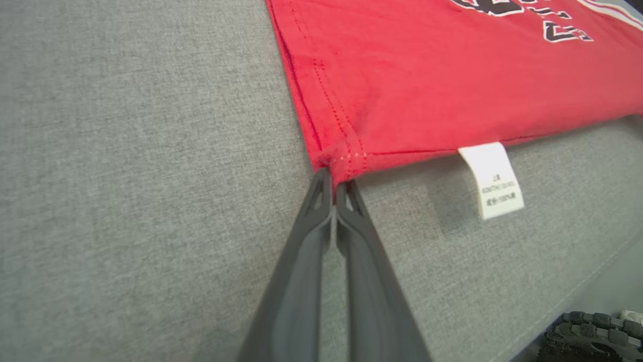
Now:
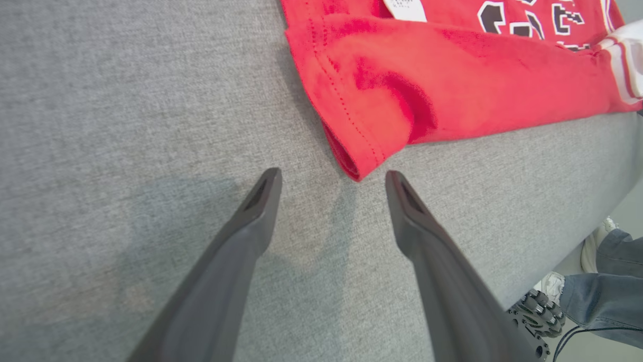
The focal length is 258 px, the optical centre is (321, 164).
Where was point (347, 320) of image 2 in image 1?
hidden
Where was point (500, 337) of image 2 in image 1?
on the gripper
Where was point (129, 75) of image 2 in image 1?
[158, 6]
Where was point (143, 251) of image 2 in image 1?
[142, 106]
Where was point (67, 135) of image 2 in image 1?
[108, 33]
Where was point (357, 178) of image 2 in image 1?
moved
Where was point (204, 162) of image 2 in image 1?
[202, 54]
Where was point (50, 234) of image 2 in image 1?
[74, 88]
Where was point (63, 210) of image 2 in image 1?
[89, 73]
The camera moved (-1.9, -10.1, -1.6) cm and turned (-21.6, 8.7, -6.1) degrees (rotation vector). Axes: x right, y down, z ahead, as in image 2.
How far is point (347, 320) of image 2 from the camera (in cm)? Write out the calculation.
Same point in image 1: hidden, so can't triangulate
Depth ~ 12.8 cm
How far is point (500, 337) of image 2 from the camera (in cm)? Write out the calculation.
Same point in image 1: it moves with the camera, so can't triangulate
Depth ~ 4.9 cm
